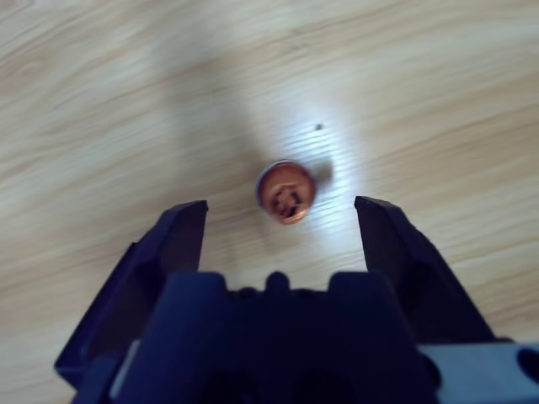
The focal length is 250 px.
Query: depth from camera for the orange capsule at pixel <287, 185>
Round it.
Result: About 13 cm
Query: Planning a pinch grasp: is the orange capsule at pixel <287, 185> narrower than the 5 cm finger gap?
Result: Yes
